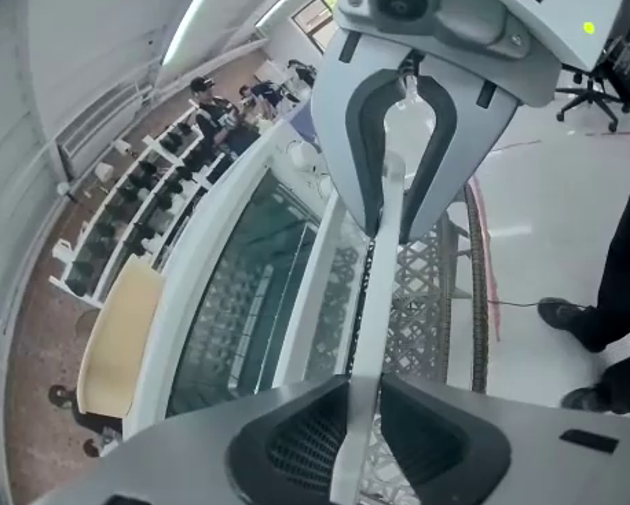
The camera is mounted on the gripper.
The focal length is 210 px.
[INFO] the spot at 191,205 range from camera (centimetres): 280.8
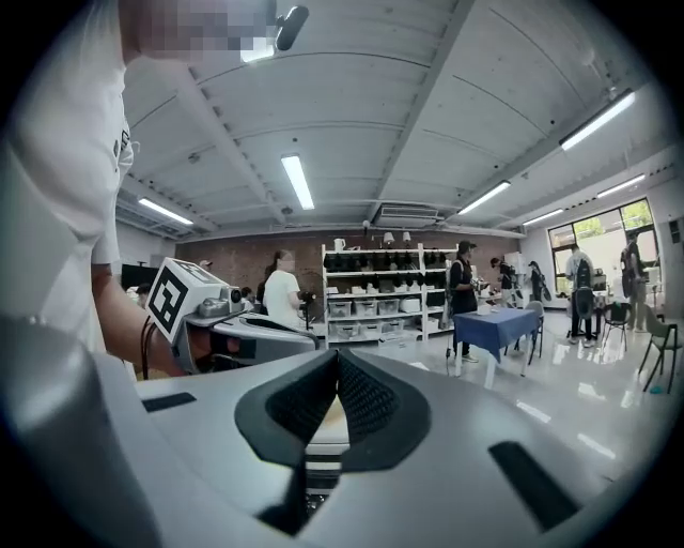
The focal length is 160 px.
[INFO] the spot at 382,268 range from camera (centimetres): 318.0
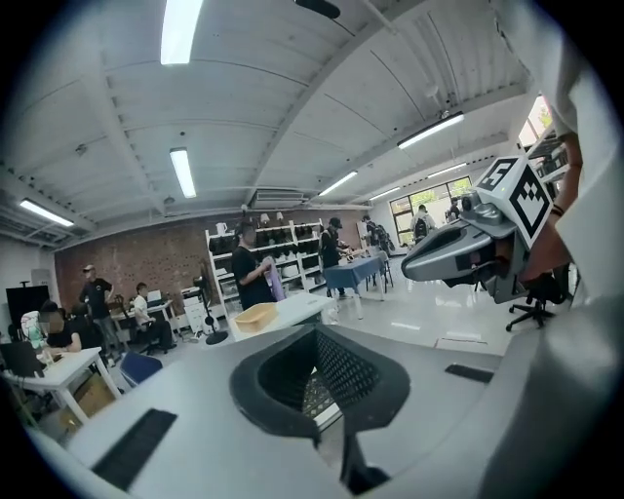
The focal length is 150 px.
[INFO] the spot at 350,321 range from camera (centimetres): 206.1
